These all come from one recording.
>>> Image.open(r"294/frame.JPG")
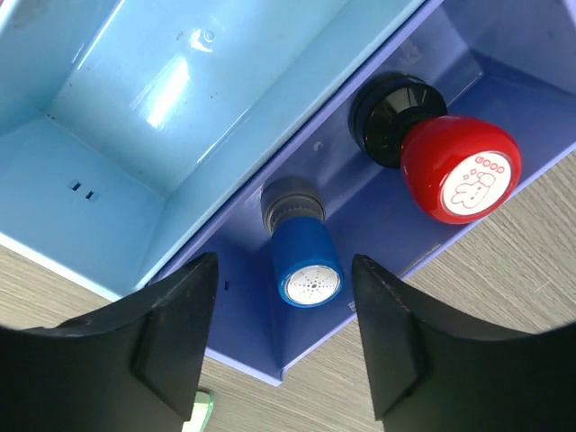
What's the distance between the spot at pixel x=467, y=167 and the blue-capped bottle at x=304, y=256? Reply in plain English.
A straight line from the spot at pixel x=467, y=167 to the blue-capped bottle at x=304, y=256 would be 65 mm long.

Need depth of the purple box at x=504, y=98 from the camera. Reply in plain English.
The range from the camera to the purple box at x=504, y=98 is 147 mm.

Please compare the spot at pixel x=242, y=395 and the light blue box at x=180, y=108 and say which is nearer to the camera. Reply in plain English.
Out of the spot at pixel x=242, y=395 and the light blue box at x=180, y=108, closest to the camera is the light blue box at x=180, y=108.

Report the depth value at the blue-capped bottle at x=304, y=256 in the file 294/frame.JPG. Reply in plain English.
The range from the camera to the blue-capped bottle at x=304, y=256 in the file 294/frame.JPG is 138 mm.

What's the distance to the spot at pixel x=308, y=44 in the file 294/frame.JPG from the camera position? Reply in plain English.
The spot at pixel x=308, y=44 in the file 294/frame.JPG lies at roughly 155 mm from the camera.

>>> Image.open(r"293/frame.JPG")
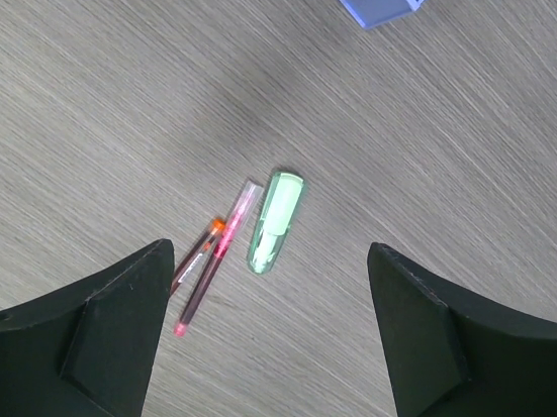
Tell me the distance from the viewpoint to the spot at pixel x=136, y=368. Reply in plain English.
The camera is separated from the spot at pixel x=136, y=368 by 111 mm.

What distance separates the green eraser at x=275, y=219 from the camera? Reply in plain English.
In this image, the depth of the green eraser at x=275, y=219 is roughly 308 mm.

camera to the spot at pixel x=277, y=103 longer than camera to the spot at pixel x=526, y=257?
no

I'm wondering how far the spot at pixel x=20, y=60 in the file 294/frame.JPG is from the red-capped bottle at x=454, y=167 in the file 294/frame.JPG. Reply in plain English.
The distance separating the red-capped bottle at x=454, y=167 in the file 294/frame.JPG and the spot at pixel x=20, y=60 in the file 294/frame.JPG is roughly 139 mm.

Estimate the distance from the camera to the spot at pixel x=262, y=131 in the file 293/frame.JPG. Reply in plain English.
The spot at pixel x=262, y=131 in the file 293/frame.JPG sits 303 mm from the camera.

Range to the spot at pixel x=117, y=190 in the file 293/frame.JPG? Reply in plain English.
The camera is separated from the spot at pixel x=117, y=190 in the file 293/frame.JPG by 298 mm.

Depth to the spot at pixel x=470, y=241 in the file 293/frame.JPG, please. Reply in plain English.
The spot at pixel x=470, y=241 in the file 293/frame.JPG has a depth from the camera of 353 mm.

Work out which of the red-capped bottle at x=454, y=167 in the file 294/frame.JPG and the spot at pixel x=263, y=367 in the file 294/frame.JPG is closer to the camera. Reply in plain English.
Of the spot at pixel x=263, y=367 in the file 294/frame.JPG and the red-capped bottle at x=454, y=167 in the file 294/frame.JPG, the one nearer the lens is the red-capped bottle at x=454, y=167 in the file 294/frame.JPG.

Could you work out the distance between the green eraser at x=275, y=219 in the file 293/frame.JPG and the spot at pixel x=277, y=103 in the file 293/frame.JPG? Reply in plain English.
A string stretched from the green eraser at x=275, y=219 in the file 293/frame.JPG to the spot at pixel x=277, y=103 in the file 293/frame.JPG would measure 89 mm.

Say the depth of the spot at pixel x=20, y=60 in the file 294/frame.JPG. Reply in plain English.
The distance between the lens and the spot at pixel x=20, y=60 in the file 294/frame.JPG is 109 mm.

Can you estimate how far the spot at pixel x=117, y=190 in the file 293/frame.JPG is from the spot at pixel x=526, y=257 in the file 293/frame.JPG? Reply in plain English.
The straight-line distance between the spot at pixel x=526, y=257 in the file 293/frame.JPG and the spot at pixel x=117, y=190 in the file 293/frame.JPG is 363 mm.

